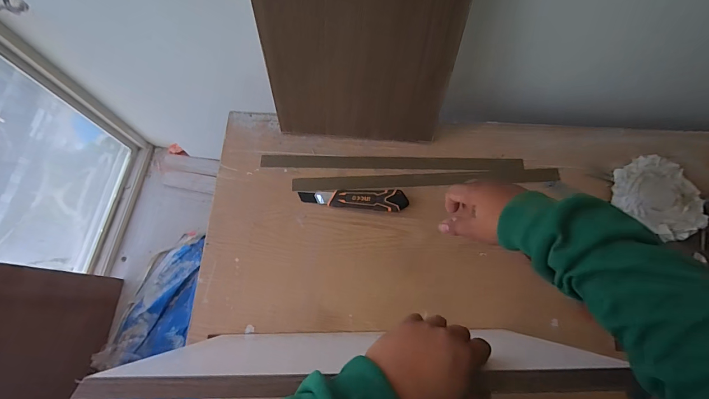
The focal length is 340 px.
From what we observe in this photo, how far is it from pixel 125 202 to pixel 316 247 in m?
1.099

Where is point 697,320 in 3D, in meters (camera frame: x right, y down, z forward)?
(0.237, 0.084, 0.234)

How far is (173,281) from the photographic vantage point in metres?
1.298

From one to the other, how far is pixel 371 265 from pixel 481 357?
37.7cm

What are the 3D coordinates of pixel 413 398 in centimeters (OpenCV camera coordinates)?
(4.8, 16.4, 27.8)

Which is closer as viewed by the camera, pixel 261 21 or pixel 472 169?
pixel 261 21

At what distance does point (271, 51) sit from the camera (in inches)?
23.86

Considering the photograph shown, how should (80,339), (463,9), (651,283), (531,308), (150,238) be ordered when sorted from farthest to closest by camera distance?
(150,238), (80,339), (531,308), (463,9), (651,283)

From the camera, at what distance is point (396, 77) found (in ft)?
2.088

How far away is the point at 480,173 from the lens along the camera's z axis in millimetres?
734

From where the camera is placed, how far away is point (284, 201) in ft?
2.393

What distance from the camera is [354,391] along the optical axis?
27.3 cm

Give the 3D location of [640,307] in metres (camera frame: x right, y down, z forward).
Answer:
(0.222, 0.084, 0.263)

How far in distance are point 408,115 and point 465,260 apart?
319mm

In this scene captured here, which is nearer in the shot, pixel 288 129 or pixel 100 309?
pixel 288 129

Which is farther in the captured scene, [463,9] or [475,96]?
[475,96]

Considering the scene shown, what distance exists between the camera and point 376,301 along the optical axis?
26.62 inches

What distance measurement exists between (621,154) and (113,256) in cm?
167.9

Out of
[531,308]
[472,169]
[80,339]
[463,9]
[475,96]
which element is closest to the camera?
[463,9]

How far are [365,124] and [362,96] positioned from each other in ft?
0.252

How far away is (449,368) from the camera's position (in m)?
0.292

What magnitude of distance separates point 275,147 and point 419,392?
61.0 cm

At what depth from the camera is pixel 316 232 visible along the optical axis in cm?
71.1
